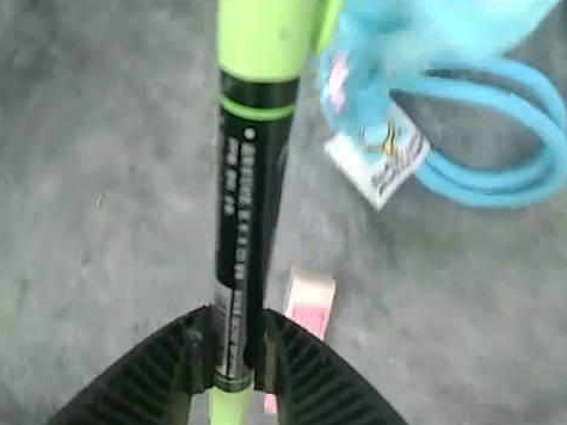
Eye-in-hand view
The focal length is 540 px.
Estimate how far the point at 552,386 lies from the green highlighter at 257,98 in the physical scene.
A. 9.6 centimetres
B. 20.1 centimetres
B

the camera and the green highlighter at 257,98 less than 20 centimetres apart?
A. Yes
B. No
A

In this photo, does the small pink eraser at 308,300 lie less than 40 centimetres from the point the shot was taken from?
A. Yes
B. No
A

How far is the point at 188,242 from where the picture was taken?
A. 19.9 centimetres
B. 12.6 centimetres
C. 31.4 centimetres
A

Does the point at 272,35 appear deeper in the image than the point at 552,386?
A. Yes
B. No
B

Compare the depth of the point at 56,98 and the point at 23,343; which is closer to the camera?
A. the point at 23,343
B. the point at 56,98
B

